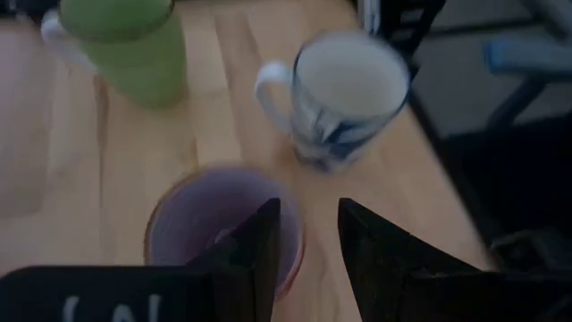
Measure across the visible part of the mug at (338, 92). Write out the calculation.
True size ≈ 8.8 cm
Endpoints: (304, 45), (371, 138)
Size in pixels = √((371 - 304)² + (138 - 45)²) = 115 px
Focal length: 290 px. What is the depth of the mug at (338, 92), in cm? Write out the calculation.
Distance = focal length · true size / size in pixels = 290 · 8.8 / 115 = 22.2 cm
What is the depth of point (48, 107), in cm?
30.6
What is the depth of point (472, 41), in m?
1.889
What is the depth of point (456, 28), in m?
2.028
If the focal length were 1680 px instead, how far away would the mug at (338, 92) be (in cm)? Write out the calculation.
Distance = focal length · true size / size in pixels = 1680 · 8.8 / 115 = 128.6 cm
